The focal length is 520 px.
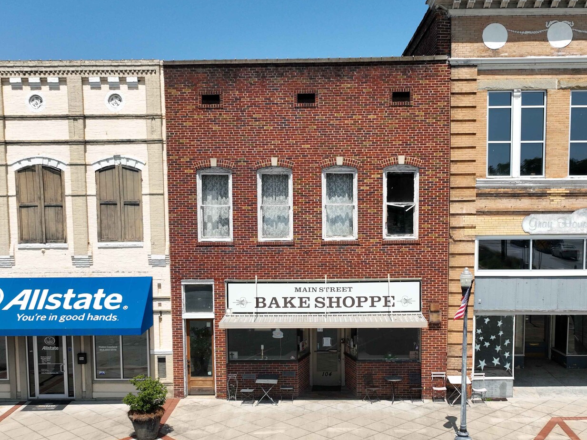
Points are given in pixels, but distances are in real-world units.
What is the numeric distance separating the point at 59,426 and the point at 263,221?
7882 millimetres

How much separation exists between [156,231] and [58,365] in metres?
5.14

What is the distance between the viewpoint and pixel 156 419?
12614mm

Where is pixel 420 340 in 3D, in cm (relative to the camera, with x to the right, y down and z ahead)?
(384, 364, 1538)

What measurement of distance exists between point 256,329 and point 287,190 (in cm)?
430

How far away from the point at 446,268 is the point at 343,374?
4.82m

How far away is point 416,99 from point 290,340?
8.08m

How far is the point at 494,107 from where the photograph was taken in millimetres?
15493

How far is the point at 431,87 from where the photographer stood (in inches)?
608

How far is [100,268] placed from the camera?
15.9 m

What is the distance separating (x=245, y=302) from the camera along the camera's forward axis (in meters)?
15.6

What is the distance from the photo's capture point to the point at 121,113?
1593cm

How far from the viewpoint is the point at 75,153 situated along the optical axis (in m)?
15.9

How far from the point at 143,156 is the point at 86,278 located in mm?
3986

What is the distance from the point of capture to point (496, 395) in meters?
15.3

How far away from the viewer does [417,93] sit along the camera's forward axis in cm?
1546

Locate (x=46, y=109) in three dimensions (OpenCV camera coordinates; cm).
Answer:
(-713, -315, 1595)

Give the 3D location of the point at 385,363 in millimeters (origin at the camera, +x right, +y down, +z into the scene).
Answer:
(2794, 4357, 15452)
